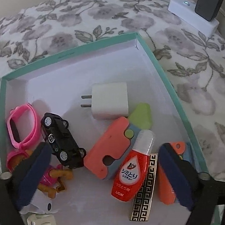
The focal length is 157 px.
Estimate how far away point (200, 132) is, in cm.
18.1
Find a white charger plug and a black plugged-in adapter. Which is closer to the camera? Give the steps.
White charger plug: pixel (110, 101), depth ≈ 18.3 cm
Black plugged-in adapter: pixel (209, 4), depth ≈ 20.6 cm
Compare the depths: 18.3 < 20.6
Closer to the camera: white charger plug
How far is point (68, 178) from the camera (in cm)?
15.8
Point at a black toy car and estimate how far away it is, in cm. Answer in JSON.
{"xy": [61, 141], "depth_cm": 16.5}
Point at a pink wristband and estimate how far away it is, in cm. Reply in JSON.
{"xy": [22, 125], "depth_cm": 21.1}
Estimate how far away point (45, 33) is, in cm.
30.0
